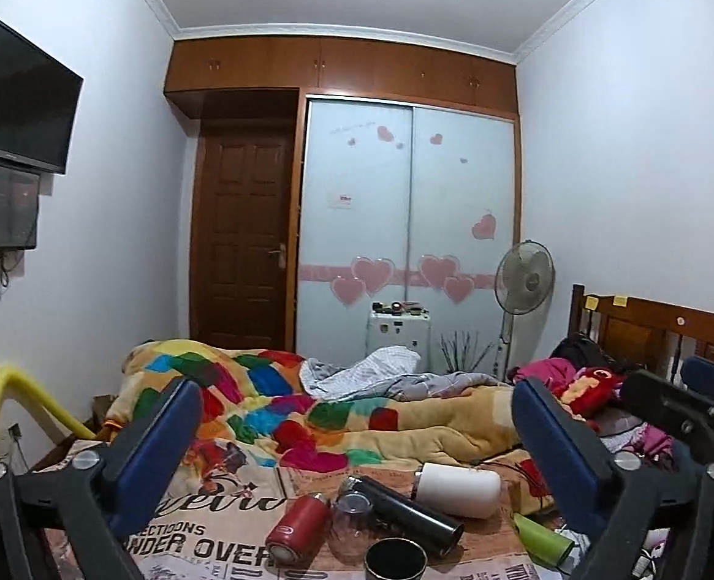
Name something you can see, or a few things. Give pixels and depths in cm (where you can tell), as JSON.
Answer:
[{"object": "dark cup", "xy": [395, 566], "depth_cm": 38.0}, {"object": "clear glass", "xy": [349, 520]}, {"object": "green cup", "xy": [540, 538], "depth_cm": 57.7}, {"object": "red bottle", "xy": [296, 527], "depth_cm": 44.4}, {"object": "patchwork blanket", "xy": [294, 405], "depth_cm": 109.6}, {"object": "black flask", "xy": [406, 510], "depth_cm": 48.6}]

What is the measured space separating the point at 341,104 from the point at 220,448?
2.271 m

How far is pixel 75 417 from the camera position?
1389mm

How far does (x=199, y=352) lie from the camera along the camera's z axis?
117.4cm

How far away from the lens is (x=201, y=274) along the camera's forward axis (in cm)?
297.6

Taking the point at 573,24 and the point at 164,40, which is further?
the point at 164,40

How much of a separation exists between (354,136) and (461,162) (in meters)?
0.752

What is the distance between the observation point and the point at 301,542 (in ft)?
1.388

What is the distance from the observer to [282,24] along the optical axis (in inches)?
84.02

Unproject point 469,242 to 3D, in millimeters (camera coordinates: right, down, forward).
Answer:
(771, -319, 2486)

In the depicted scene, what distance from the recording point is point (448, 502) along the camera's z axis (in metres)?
0.516

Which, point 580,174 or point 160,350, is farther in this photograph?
point 580,174

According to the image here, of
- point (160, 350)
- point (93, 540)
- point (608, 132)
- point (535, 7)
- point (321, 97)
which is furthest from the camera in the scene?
point (321, 97)

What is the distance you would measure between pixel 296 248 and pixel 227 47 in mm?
1560

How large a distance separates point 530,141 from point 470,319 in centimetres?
132.8

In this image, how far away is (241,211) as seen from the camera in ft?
9.660

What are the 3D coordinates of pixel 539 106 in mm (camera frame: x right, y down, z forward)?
(1228, -1214, 2094)

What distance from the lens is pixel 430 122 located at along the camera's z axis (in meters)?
2.377
